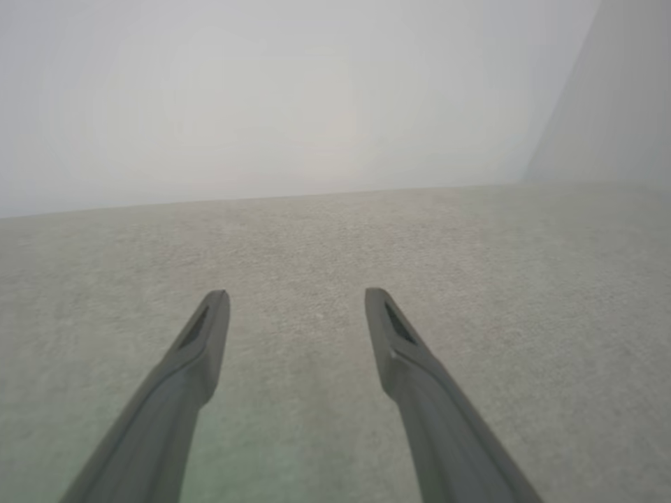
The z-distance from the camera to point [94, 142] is 0.368 meters.
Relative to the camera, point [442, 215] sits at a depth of 0.316 meters.
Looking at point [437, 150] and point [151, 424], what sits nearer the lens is point [151, 424].
